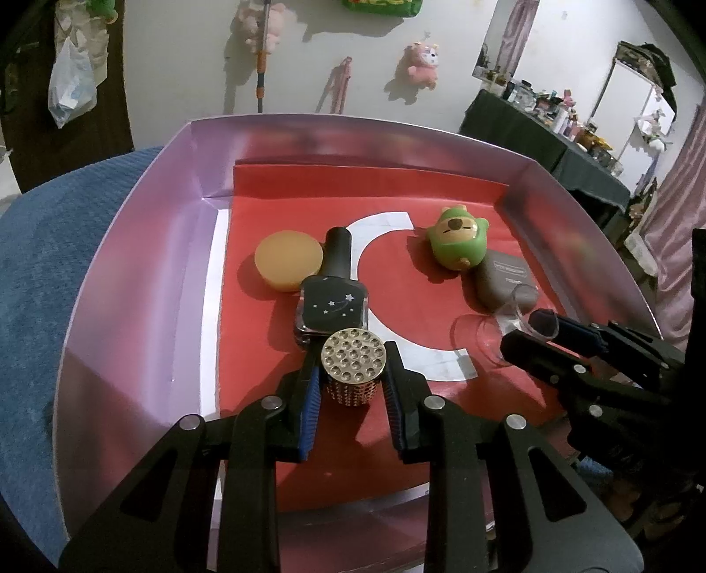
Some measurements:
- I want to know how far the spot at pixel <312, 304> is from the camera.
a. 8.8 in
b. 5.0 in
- b. 5.0 in
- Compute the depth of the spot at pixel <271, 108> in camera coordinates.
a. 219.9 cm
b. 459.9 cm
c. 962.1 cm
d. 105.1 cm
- d. 105.1 cm
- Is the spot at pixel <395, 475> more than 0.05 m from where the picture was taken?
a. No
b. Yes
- b. Yes
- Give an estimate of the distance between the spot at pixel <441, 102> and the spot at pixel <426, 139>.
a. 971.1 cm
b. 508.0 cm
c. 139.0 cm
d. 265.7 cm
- c. 139.0 cm
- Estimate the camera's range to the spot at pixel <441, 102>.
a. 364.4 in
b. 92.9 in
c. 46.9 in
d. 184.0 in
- c. 46.9 in
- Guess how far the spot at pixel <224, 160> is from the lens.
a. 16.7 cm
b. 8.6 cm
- a. 16.7 cm
